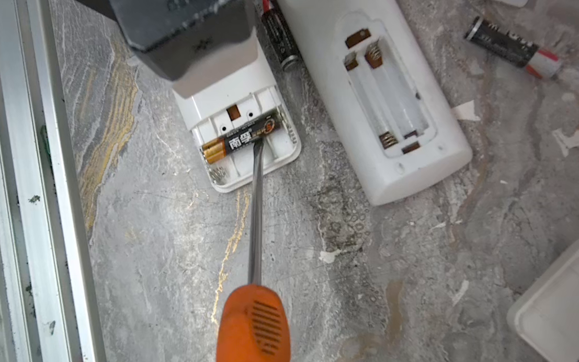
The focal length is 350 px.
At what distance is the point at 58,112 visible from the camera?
0.217 m

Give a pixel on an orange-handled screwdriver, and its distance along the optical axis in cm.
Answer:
[251, 359], 8.8 cm

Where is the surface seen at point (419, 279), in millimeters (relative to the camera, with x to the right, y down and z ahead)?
(64, 48, 184)

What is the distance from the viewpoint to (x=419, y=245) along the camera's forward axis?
18.6 centimetres

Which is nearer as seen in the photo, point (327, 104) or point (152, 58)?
point (152, 58)

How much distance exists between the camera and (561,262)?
0.172 meters

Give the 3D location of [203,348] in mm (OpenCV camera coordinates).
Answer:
(-50, 90, 189)

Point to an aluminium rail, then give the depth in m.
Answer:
(23, 179), 0.212 m

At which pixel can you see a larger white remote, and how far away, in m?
(431, 163), 0.167 m

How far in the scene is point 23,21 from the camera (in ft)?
0.738

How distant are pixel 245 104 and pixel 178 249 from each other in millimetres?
86

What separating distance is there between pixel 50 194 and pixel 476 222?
249mm

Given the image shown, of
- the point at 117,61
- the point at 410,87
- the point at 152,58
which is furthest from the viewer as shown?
the point at 117,61

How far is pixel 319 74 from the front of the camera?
18.4 cm

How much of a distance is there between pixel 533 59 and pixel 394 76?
0.062 m

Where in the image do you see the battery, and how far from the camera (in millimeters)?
[240, 142], 188 millimeters

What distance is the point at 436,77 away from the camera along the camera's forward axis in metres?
0.196

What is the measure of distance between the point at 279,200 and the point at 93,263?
12.1 centimetres

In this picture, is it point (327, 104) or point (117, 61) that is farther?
point (117, 61)

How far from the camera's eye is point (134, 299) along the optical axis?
19.6 cm

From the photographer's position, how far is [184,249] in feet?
0.644
